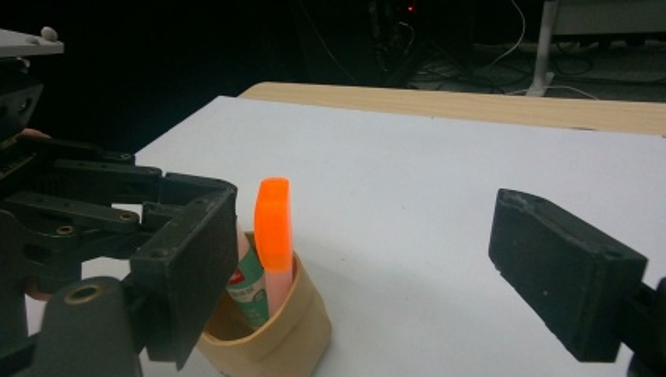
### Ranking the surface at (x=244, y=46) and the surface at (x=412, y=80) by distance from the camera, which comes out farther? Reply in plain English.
Comparing the surface at (x=412, y=80) and the surface at (x=244, y=46), the more distant object is the surface at (x=412, y=80).

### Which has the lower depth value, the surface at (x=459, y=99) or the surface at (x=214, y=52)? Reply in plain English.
Between the surface at (x=459, y=99) and the surface at (x=214, y=52), the one closer to the camera is the surface at (x=459, y=99).

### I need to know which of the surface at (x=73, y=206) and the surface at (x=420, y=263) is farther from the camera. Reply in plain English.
Of the two, the surface at (x=73, y=206) and the surface at (x=420, y=263), the farther is the surface at (x=420, y=263).

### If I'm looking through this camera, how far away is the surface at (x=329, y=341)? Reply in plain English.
Measured from the camera, the surface at (x=329, y=341) is 8.4 in away.

